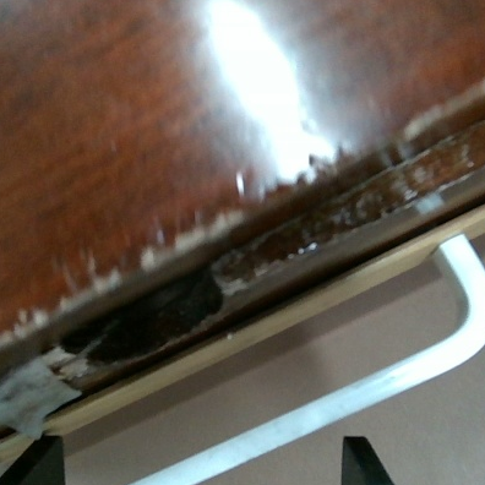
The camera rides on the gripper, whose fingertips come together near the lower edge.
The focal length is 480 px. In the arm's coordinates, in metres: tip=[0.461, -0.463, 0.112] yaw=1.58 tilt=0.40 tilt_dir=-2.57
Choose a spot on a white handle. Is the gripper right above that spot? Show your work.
White handle: pixel (327, 406)
Going straight down, the gripper lands at: (203, 461)
Offset right in the image ≈ 0.044 m
Offset up in the image ≈ 0.019 m
Image right, in the arm's axes = (cos(yaw), sin(yaw)) = (cos(1.58), sin(1.58)) = (-0.009, 1.000)
Image up, in the arm's axes = (-sin(yaw), cos(yaw)) = (-1.000, -0.009)
Move = offset right × image right + offset up × image up = 0.044 × (-0.009, 1.000) + 0.019 × (-1.000, -0.009) = (-0.019, 0.044) m
New position = tip + move = (0.461, -0.463) + (-0.019, 0.044) = (0.442, -0.419) m
Distance to move = √((-0.019)² + 0.044²) = 0.048 m
Lined up (within 0.02 m)? 0.048 ≥ 0.02, so no
